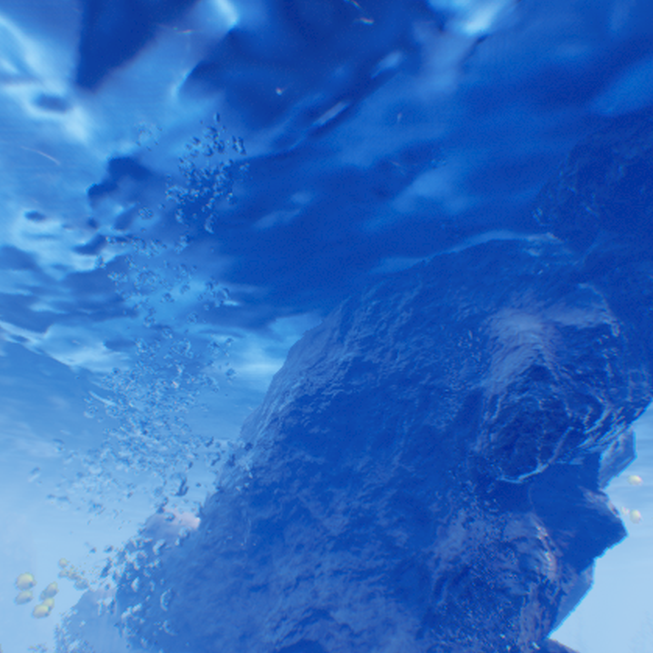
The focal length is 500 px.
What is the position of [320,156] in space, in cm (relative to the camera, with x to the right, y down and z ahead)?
(-13, -271, 867)

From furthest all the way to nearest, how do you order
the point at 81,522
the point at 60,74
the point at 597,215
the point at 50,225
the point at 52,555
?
the point at 52,555
the point at 81,522
the point at 50,225
the point at 597,215
the point at 60,74

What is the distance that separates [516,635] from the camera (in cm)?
729

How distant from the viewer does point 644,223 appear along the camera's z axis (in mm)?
8489

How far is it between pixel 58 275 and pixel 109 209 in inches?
112

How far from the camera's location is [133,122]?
8116mm

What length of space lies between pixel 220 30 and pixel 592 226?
6.76 m

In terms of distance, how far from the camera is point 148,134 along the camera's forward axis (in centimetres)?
831

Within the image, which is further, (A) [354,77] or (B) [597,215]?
(B) [597,215]

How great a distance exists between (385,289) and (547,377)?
4230 mm

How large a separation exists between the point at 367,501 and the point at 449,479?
1.89 meters

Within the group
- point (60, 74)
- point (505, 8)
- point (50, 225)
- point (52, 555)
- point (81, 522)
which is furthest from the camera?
point (52, 555)

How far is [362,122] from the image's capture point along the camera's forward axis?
8138mm

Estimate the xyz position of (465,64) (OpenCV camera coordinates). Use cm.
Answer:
(185, -346, 741)

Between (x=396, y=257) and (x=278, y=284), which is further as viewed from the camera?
(x=278, y=284)

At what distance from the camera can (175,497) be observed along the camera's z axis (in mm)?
32212

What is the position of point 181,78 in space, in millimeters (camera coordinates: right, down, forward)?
(-2080, -3445, 7536)

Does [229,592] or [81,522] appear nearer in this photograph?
[229,592]

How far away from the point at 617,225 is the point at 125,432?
1908 centimetres

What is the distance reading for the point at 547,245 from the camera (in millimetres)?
10000

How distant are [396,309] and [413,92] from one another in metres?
4.39

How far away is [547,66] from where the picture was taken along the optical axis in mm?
7439

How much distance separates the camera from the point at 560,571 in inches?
357
